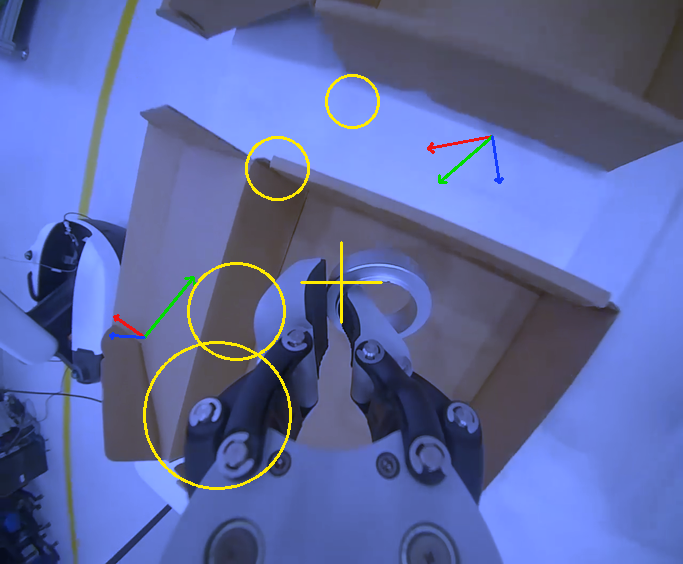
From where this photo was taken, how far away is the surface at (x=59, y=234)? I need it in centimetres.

103.0 centimeters.

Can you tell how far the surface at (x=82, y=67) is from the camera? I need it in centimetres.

122.3 centimeters.

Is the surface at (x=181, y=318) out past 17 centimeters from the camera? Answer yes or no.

Yes.

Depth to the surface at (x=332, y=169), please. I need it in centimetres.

21.9 centimeters.

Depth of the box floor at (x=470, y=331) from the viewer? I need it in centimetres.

19.9 centimeters.

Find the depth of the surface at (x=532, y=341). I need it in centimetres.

16.9 centimeters.

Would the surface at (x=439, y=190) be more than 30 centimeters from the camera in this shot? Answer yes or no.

No.

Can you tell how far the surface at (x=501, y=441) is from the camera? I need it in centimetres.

15.3 centimeters.

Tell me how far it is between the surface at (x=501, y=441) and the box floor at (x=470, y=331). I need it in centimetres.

7.7 centimeters.

